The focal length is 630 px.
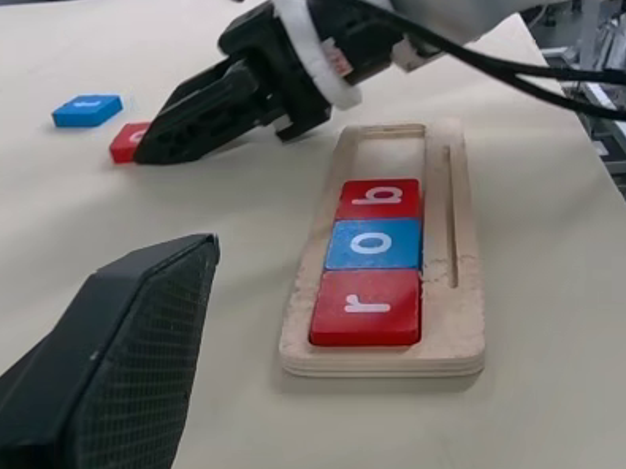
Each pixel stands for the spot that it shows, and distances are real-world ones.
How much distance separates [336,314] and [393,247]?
0.04 metres

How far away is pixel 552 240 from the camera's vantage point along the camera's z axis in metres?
0.22

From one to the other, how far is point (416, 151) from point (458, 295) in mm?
108

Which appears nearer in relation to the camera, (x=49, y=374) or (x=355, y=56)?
(x=49, y=374)

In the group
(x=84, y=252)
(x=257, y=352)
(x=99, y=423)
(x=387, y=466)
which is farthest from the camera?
(x=84, y=252)

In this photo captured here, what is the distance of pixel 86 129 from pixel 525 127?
25.1 centimetres

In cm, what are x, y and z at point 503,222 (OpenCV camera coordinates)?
(7.2, -0.4, 22.9)

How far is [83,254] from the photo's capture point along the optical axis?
9.91 inches

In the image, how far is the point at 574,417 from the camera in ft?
0.50

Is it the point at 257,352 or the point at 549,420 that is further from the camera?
the point at 257,352

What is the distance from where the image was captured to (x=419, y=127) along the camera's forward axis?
29.8 centimetres

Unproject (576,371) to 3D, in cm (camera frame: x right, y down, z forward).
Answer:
(7.2, 3.8, 16.4)

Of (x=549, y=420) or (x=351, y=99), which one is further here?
(x=351, y=99)

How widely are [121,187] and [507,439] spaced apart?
214mm

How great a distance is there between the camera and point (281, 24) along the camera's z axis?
272 mm

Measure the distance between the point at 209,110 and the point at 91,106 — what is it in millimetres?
123

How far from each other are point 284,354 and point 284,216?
0.281ft

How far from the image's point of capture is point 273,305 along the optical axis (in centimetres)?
20.8

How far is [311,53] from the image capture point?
0.889ft

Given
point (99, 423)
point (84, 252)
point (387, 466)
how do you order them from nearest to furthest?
1. point (99, 423)
2. point (387, 466)
3. point (84, 252)

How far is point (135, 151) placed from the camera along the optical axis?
31.3cm

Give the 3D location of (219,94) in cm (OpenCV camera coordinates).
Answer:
(-4.2, -6.4, 28.9)

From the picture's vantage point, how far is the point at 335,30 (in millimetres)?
268
